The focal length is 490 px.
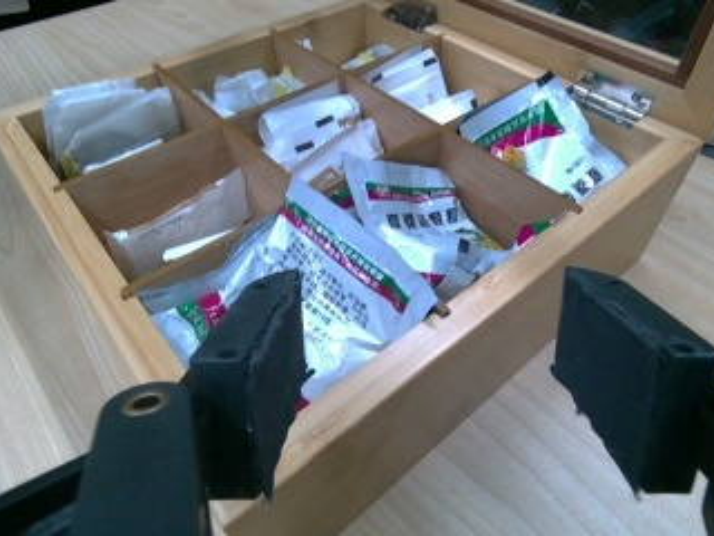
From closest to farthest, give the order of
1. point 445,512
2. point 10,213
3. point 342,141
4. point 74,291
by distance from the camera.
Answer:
point 445,512 < point 342,141 < point 74,291 < point 10,213

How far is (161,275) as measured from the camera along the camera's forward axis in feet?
0.521

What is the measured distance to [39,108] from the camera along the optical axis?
236mm

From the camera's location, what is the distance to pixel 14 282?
0.873 feet

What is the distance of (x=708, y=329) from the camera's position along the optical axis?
219mm

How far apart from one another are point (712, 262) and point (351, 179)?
210mm

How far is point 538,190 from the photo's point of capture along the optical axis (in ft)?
0.591

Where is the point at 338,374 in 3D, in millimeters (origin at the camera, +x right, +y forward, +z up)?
(-6, 155, -34)

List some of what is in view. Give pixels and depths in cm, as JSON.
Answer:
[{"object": "box", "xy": [456, 345], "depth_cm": 13.9}, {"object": "hinge", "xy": [610, 99], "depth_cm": 22.0}]

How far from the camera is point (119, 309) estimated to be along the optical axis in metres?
0.153

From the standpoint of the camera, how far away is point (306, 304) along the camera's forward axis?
16.7 cm

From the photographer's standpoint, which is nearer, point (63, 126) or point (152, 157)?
point (152, 157)

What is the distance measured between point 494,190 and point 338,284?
8.2cm

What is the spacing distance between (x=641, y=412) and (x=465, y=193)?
15.7cm

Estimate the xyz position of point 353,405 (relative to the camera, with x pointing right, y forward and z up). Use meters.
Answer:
(-0.001, 0.127, -0.036)

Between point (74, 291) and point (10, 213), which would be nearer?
point (74, 291)

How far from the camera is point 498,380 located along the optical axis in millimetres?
198

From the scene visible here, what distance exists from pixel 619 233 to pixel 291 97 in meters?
0.161
